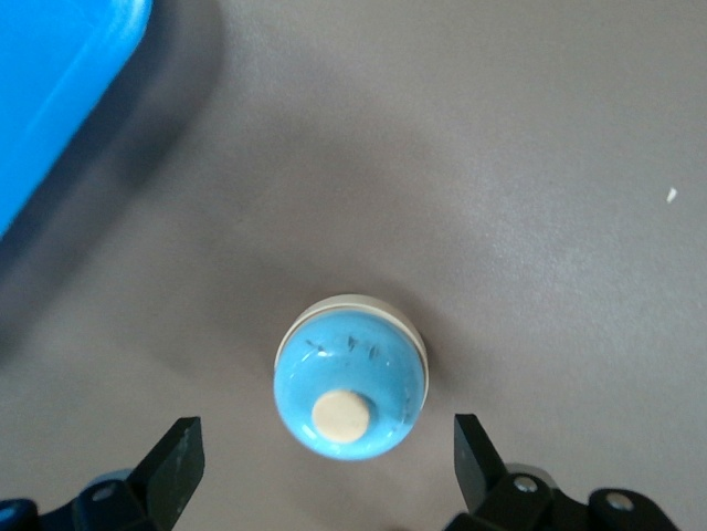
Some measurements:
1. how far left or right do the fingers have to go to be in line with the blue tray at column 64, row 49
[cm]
Left: 10.7 cm.
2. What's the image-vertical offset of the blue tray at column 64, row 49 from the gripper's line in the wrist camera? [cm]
Up: 14.6 cm.
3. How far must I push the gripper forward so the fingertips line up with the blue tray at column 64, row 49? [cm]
2.6 cm.
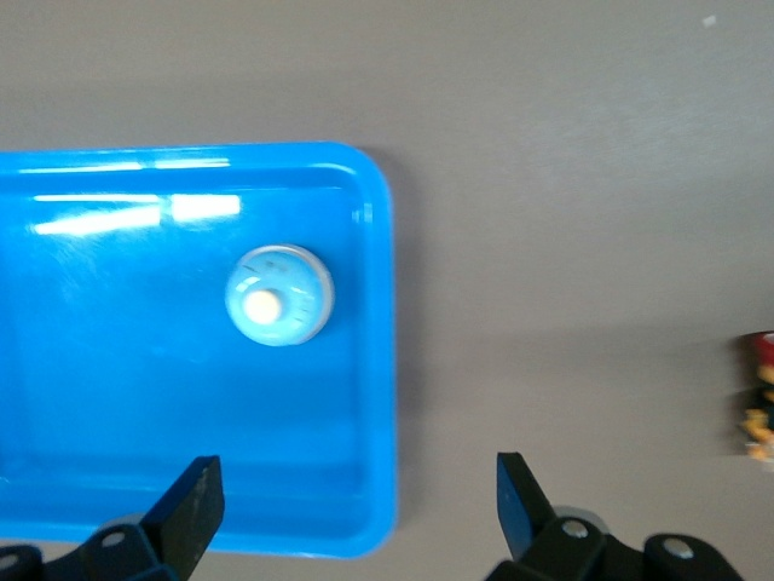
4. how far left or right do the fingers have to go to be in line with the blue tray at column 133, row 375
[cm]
Left: 16.7 cm.
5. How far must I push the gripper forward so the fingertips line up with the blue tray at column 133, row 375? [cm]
16.3 cm.
